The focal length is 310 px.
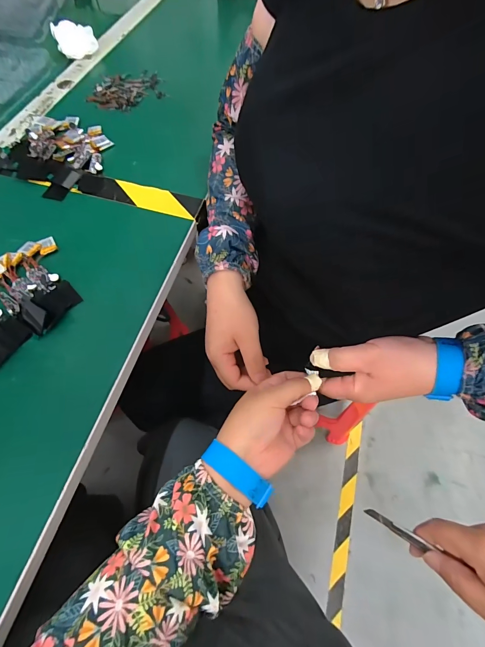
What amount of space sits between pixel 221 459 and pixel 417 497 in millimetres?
928

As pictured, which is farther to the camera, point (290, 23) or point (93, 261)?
point (93, 261)

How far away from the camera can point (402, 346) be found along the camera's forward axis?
0.278 metres

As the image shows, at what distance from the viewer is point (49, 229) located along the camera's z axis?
39.2 cm

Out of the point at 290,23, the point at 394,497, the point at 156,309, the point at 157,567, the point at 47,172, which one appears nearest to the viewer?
the point at 157,567

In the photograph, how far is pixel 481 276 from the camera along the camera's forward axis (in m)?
0.258

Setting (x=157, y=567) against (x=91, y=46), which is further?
(x=91, y=46)

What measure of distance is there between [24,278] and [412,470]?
109.2 cm

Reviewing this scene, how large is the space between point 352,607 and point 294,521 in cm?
22.7

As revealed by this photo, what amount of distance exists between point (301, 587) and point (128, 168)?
0.620 meters

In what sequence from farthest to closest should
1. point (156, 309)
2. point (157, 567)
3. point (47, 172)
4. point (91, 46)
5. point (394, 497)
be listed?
point (394, 497) > point (91, 46) > point (47, 172) > point (156, 309) > point (157, 567)

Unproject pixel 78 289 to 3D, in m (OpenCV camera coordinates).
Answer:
(-0.182, -0.038, 0.349)

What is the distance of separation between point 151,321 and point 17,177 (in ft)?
0.965

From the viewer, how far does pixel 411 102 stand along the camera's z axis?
23.3 cm

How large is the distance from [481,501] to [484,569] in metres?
0.937

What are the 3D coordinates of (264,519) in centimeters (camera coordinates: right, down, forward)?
(3.2, 28.3, 45.4)

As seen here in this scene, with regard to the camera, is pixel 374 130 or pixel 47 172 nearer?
pixel 374 130

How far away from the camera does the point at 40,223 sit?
399 millimetres

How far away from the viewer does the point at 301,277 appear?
1.064 feet

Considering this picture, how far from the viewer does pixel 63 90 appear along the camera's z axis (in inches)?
20.84

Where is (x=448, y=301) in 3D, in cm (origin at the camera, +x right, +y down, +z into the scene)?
(18.1, -2.0, 27.6)

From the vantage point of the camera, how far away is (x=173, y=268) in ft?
1.193

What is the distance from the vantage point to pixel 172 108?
1.691 feet
